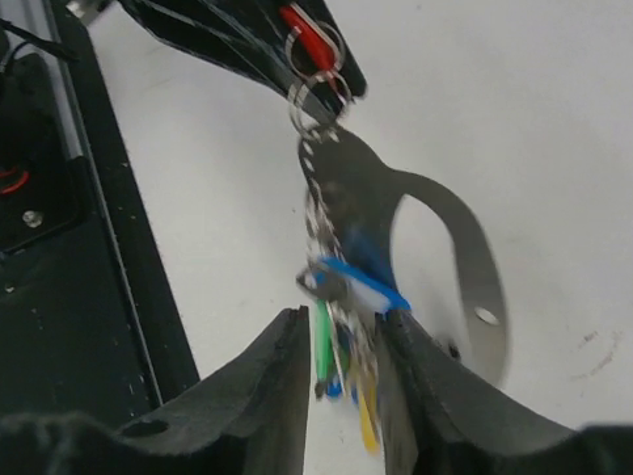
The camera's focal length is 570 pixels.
| farther from viewpoint the spot at pixel [147, 99] vs the red key near [311, 37] | The spot at pixel [147, 99]. |
| farthest of the spot at pixel [434, 400] and the spot at pixel [566, 352] | The spot at pixel [566, 352]. |
| line length the spot at pixel [231, 319] to the red key near [311, 37] | 24.6 cm. |
| depth to the spot at pixel [458, 378] | 9.2 cm. |
| farther one between the spot at pixel [517, 416] and the spot at pixel [231, 319] | The spot at pixel [231, 319]. |
| depth to the spot at pixel [426, 139] | 42.1 cm. |
